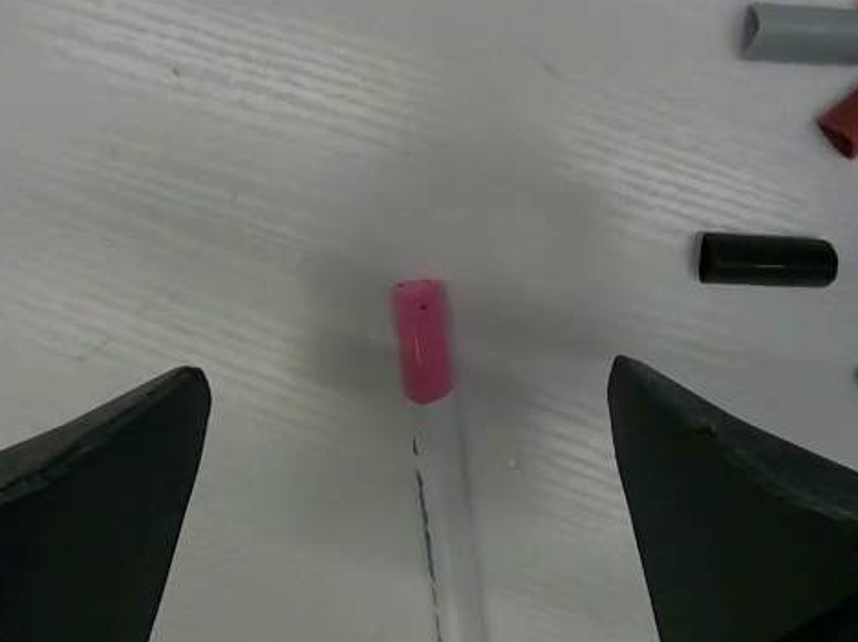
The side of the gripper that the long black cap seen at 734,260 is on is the right.
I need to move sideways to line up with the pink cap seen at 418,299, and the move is 0.2 cm right.
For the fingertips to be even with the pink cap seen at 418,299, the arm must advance 3.4 cm.
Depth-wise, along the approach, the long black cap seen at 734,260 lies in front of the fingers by 3.5 cm.
